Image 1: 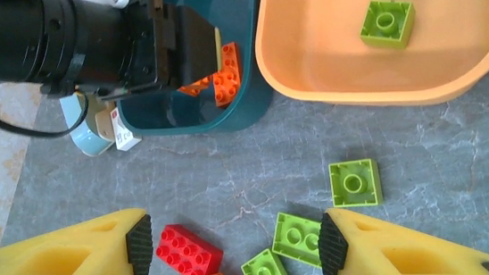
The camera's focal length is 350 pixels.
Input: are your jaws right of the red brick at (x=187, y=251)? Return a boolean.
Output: true
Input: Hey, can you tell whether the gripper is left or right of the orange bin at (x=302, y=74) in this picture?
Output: left
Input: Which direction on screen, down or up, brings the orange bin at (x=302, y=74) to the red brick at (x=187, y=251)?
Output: down
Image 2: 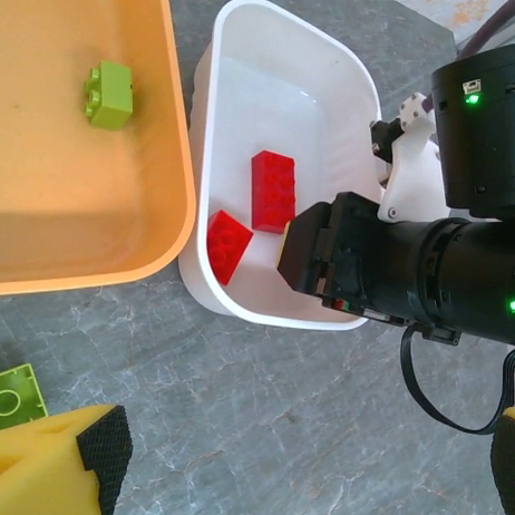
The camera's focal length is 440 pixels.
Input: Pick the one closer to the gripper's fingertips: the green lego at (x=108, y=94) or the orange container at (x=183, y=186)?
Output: the orange container
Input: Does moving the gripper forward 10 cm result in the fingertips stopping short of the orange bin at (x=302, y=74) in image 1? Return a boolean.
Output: true
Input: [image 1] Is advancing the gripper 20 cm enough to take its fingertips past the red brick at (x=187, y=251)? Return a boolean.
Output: true
